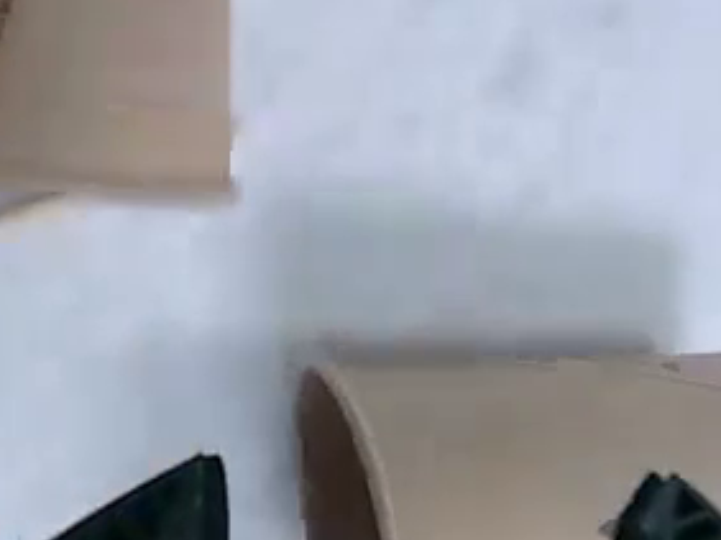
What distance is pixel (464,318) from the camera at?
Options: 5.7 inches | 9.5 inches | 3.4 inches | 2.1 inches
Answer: 9.5 inches
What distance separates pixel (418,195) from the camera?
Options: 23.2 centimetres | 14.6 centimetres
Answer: 23.2 centimetres
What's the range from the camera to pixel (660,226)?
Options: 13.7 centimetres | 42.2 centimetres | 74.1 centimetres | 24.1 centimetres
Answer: 24.1 centimetres
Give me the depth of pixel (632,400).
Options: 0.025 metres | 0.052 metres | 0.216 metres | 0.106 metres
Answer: 0.216 metres
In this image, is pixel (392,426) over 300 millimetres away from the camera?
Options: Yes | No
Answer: No
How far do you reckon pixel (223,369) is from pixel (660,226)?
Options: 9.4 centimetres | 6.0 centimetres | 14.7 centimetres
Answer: 9.4 centimetres
